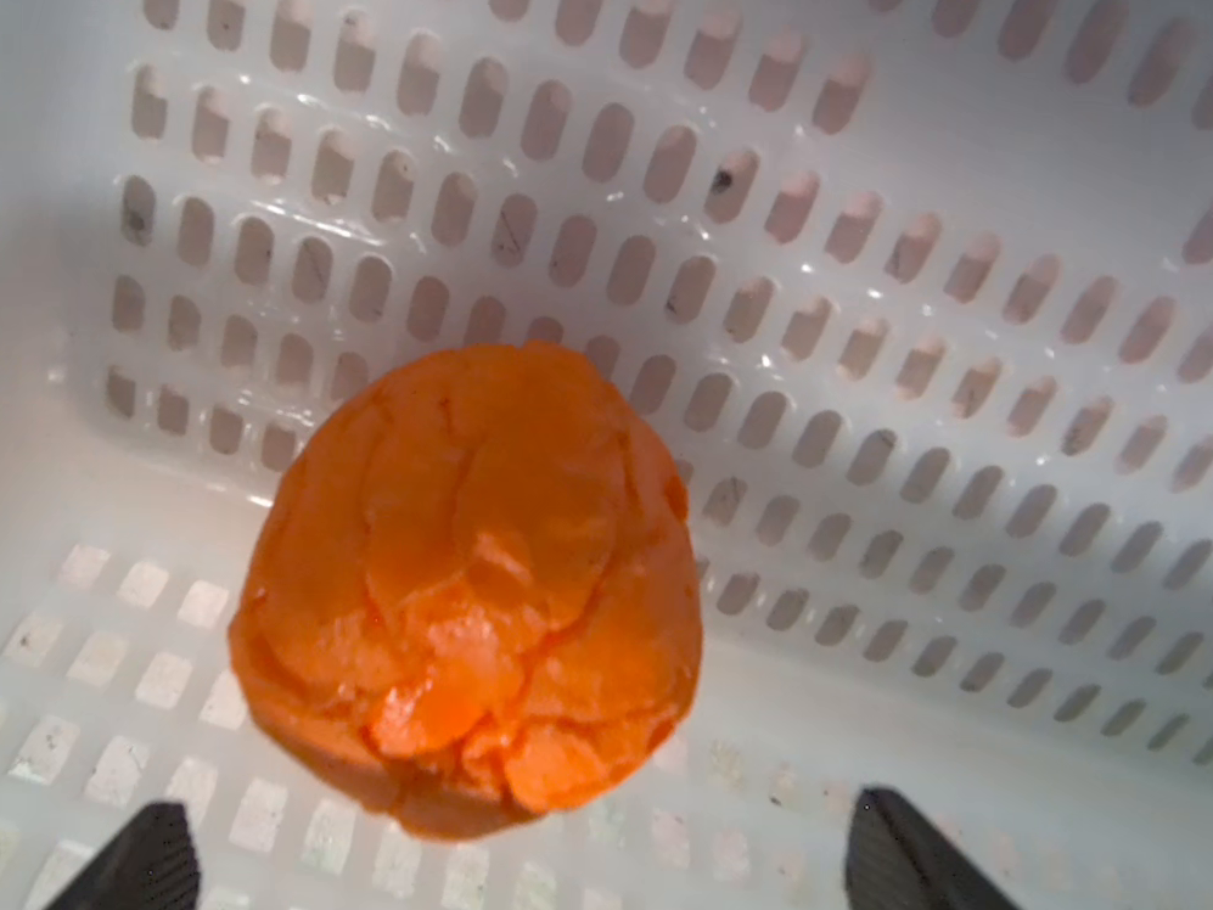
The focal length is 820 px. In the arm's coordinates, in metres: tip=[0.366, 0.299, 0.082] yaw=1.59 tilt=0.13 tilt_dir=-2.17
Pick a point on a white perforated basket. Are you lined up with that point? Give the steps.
White perforated basket: at (6, 34)
Where the gripper would land: (506, 793)
Offset right in the picture: about -0.078 m
Offset up in the picture: about 0.080 m
Picture right, in the arm's axes = (cos(yaw), sin(yaw)) = (cos(1.59), sin(1.59)) = (-0.019, 1.000)
Picture up, in the arm's axes = (-sin(yaw), cos(yaw)) = (-1.000, -0.019)
Move = offset right * picture right + offset up * picture up = -0.078 * (-0.019, 1.000) + 0.080 * (-1.000, -0.019) = (-0.079, -0.080) m
Goal = tip + move = (0.366, 0.299) + (-0.079, -0.080) = (0.287, 0.219) m
Length of the move = sqrt((-0.079)^2 + (-0.080)^2) = 0.112 m
Lined up (within 0.02 m)? 0.112 >= 0.02, so no
